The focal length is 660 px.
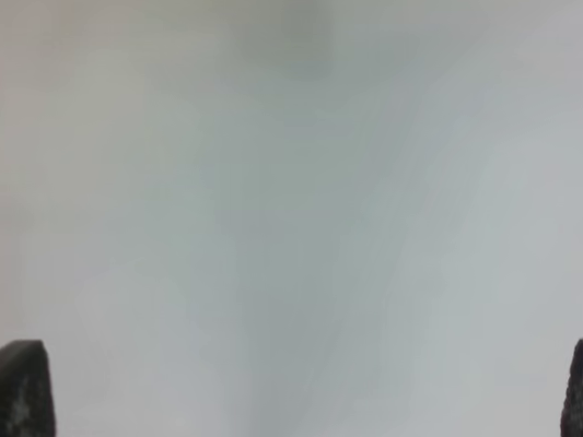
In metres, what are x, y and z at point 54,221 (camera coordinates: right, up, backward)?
(-0.087, -0.001, -0.245)

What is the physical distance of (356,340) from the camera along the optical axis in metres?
0.27

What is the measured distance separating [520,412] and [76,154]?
20.7 cm

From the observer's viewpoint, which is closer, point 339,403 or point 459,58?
point 459,58

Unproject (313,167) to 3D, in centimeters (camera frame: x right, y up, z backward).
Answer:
(0.8, 1.8, -24.0)

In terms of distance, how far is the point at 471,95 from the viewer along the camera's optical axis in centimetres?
23.2

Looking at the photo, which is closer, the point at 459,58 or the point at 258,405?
the point at 459,58

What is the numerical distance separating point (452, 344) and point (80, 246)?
0.15 metres

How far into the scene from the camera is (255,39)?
0.22 m

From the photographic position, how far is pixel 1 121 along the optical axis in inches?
9.01

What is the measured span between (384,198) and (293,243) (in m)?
0.04

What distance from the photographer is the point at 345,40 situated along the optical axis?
223 mm

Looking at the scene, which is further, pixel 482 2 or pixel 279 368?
pixel 279 368

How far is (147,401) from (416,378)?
0.11m

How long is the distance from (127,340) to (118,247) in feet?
0.13

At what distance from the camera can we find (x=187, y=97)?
0.23 m

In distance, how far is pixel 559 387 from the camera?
282 millimetres

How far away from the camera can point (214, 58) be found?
0.22m

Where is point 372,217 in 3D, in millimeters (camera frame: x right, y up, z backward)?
(30, 0, -249)

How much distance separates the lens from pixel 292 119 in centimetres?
23.2

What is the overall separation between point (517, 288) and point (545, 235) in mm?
24
